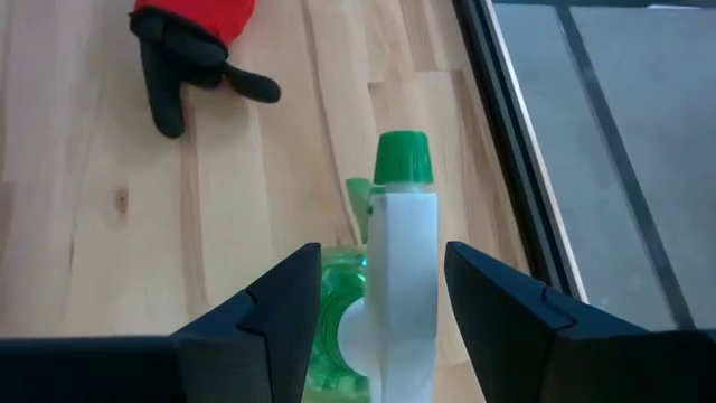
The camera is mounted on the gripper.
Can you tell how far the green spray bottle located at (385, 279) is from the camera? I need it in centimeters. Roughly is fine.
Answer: 10
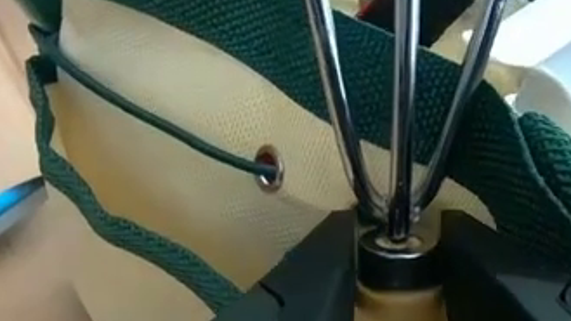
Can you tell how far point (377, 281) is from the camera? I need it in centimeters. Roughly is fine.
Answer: 9
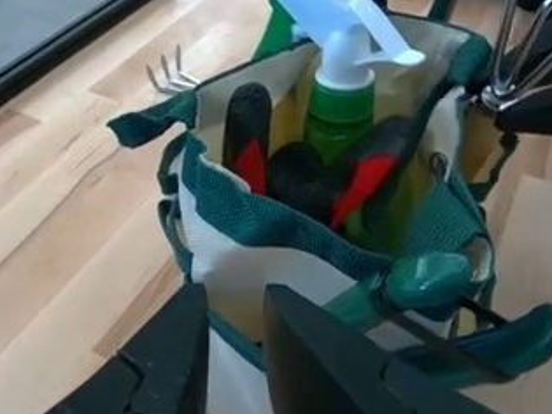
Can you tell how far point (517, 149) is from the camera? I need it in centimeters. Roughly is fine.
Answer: 44
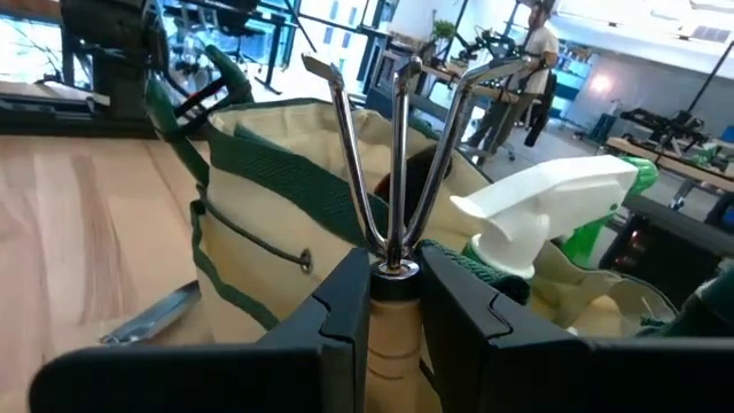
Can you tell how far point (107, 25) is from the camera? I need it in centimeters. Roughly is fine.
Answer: 37
